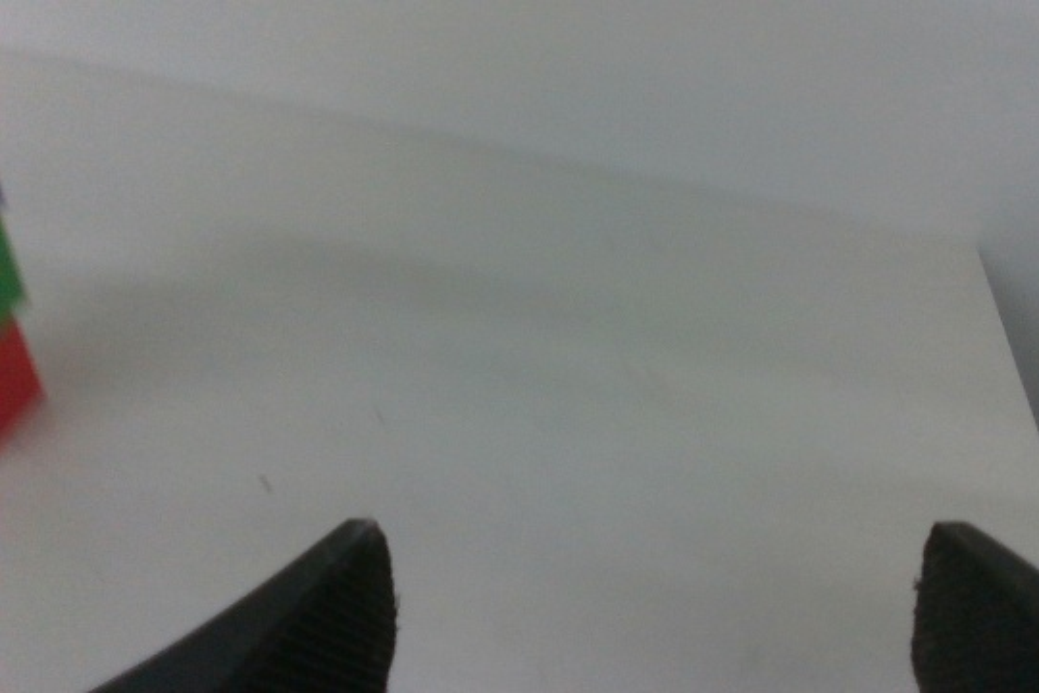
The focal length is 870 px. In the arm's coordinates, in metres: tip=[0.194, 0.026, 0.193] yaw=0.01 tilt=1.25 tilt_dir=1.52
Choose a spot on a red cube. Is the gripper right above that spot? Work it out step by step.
Red cube: at (14, 382)
Spot straight below the gripper: below the image
Offset right in the image ≈ -0.228 m
Offset up in the image ≈ 0.196 m
Image right, in the arm's axes = (cos(yaw), sin(yaw)) = (cos(0.01), sin(0.01)) = (1.000, 0.010)
Image up, in the arm's axes = (-sin(yaw), cos(yaw)) = (-0.010, 1.000)
Move = offset right × image right + offset up × image up = -0.228 × (1.000, 0.010) + 0.196 × (-0.010, 1.000) = (-0.230, 0.194) m
Target = tip + move = (0.194, 0.026) + (-0.230, 0.194) = (-0.036, 0.220) m
Length of the move = √((-0.230)² + 0.194²) = 0.301 m
Lined up (within 0.02 m)? 0.301 ≥ 0.02, so no
